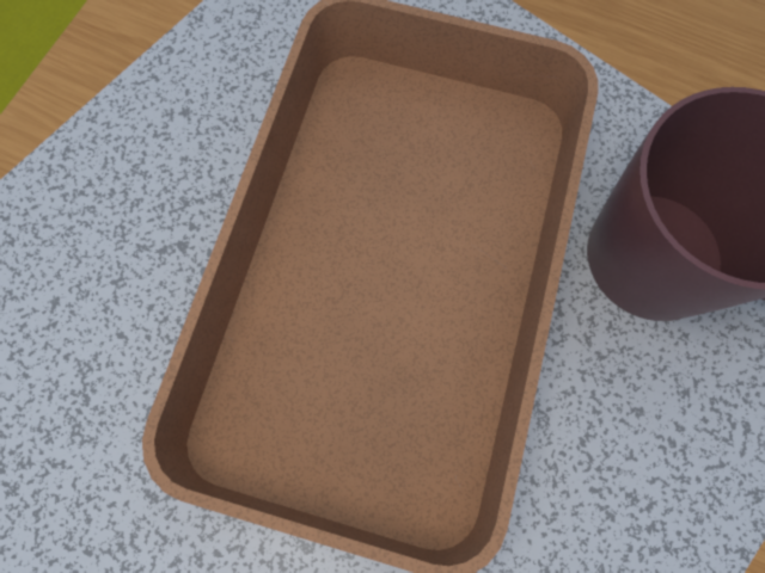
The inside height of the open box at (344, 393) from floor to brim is 40 mm.
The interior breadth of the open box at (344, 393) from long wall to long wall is 129 mm.
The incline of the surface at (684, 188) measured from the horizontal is 84°.
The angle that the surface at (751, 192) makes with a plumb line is 6°.
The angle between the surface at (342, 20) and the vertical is 0°.
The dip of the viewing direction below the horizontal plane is 74°.
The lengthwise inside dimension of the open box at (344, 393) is 223 mm.
